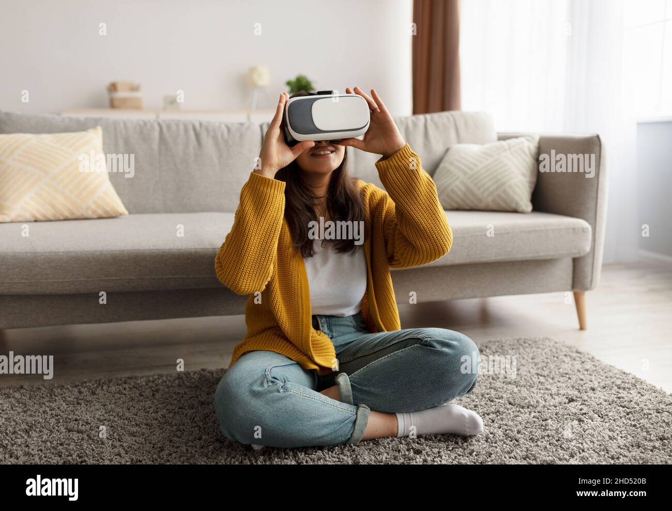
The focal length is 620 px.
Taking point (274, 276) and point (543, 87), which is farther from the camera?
point (543, 87)

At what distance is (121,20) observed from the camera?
161 inches

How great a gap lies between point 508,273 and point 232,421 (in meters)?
1.20

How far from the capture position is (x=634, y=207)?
3.25 m

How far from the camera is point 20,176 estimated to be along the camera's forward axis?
6.50ft

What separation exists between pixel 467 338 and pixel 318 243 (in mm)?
383

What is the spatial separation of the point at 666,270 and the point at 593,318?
3.28 feet

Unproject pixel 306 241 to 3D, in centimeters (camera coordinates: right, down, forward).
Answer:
(-6, -3, 134)

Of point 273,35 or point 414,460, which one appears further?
point 273,35

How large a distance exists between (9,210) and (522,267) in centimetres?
167

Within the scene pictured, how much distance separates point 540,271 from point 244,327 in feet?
3.47

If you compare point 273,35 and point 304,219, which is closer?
point 304,219

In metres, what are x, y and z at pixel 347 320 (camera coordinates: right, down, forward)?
(0.03, 0.15, 1.42)

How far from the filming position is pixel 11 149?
79.4 inches

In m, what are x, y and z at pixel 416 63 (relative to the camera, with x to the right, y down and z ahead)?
(0.55, -1.31, 4.27)

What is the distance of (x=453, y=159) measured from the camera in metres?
2.36

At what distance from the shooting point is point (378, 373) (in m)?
1.29

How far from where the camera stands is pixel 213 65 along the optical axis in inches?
169

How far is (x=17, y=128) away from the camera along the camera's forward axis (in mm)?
2205

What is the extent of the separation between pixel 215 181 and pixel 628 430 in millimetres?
1563

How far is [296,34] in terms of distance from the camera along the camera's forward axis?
4367mm
